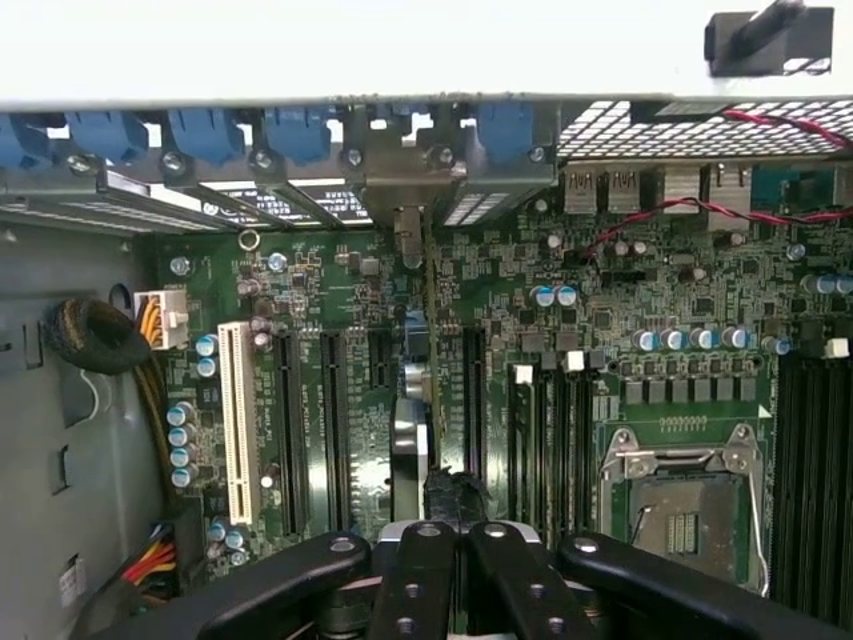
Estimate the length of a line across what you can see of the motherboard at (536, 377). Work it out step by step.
Actual size ~ 27.5 cm
Edge pixels: (166, 366), (777, 385)
Apparent size = sqrt((777 - 166)**2 + (385 - 366)**2) = 611 px
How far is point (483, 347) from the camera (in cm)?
22.7
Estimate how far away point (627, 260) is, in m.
0.228
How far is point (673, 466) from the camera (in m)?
0.237
